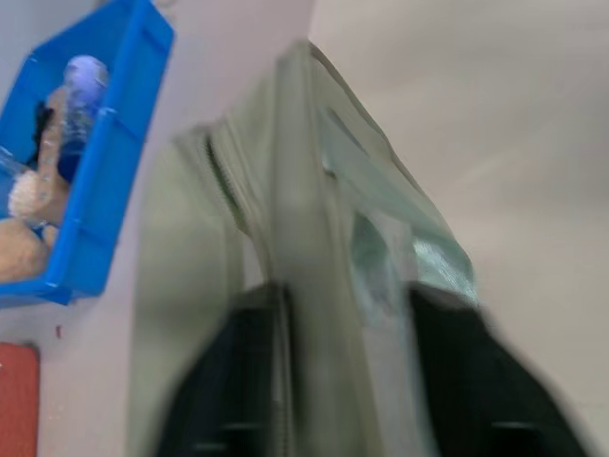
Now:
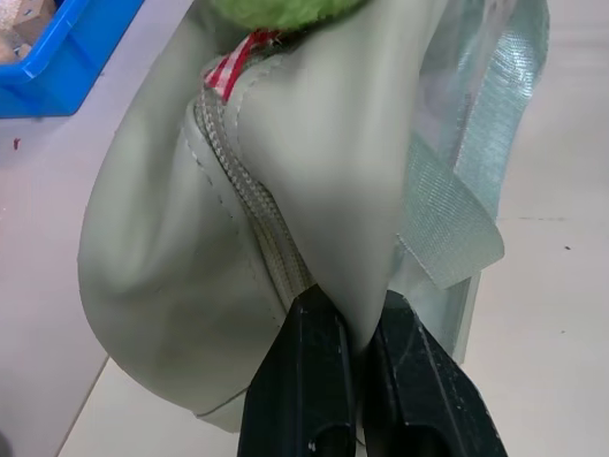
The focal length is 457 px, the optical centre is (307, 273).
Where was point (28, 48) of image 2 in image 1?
[50, 231]
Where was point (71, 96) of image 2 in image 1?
[95, 278]
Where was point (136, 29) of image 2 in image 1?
[140, 188]
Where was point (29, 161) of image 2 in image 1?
[73, 351]
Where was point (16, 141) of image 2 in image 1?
[58, 328]
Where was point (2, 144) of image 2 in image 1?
[47, 331]
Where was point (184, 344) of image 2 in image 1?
out of view
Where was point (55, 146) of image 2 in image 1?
[92, 333]
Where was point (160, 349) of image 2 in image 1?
out of view
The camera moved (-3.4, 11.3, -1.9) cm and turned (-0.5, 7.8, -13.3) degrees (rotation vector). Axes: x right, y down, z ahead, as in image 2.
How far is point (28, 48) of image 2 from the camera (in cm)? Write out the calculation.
In image 1: (50, 231)
Lens distortion: small
With the camera's turn undone = (50, 231) rotated by (0.5, -7.8, 13.3) degrees = (-20, 152)
Disparity in y = 152 - 48 = 104 px
Pixels from centre = 152 - 273 = -121 px
Depth = (focal length * move down - pixels from centre * move ahead) / disparity = (457 * 11.3 - (-121) * (-1.9)) / 104 = (5164.1 - 229.9) / 104 = 4934.2 / 104 = 47.4 cm
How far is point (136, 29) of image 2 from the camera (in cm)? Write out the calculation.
In image 1: (140, 188)
Lens distortion: small
With the camera's turn undone = (140, 188) rotated by (0.5, -7.8, 13.3) degrees = (92, 133)
Disparity in y = 133 - 29 = 104 px
Pixels from centre = 133 - 273 = -140 px
Depth = (focal length * move down - pixels from centre * move ahead) / disparity = (457 * 11.3 - (-140) * (-1.9)) / 104 = (5164.1 - 266) / 104 = 4898.1 / 104 = 47.1 cm
